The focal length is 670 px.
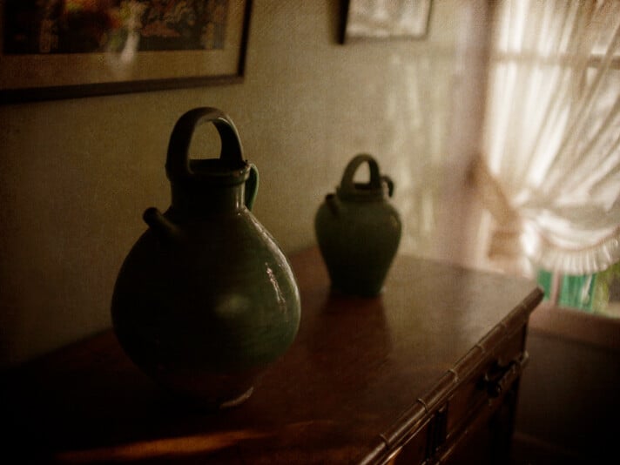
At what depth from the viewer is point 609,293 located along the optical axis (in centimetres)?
218

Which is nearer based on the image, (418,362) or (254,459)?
(254,459)

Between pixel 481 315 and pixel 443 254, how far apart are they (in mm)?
1165

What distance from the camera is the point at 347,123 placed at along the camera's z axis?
1749 millimetres

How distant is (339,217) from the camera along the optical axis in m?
1.30

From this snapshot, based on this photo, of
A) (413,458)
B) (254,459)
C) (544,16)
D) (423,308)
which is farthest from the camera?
(544,16)

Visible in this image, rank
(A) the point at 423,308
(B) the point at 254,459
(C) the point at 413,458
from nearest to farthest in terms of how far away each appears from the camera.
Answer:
(B) the point at 254,459 < (C) the point at 413,458 < (A) the point at 423,308

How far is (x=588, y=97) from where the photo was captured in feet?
6.84

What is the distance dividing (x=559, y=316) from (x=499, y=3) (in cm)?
107

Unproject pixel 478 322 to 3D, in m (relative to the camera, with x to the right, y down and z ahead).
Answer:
(0.32, 0.17, 1.26)

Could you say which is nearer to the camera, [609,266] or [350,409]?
[350,409]

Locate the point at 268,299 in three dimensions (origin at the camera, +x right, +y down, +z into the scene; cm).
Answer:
(-5, 9, 86)

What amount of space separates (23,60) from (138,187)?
306mm

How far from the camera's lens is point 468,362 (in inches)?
44.1

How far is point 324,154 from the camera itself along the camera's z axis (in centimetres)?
167

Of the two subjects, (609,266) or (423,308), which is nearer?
(423,308)

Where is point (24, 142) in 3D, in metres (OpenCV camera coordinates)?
(-0.41, -0.13, 0.98)

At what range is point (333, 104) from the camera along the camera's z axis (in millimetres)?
1672

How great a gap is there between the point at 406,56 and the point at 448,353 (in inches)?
42.9

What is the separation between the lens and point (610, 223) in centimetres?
209

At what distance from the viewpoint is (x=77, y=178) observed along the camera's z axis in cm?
106

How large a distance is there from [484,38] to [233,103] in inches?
50.2

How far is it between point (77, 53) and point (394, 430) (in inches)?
28.0
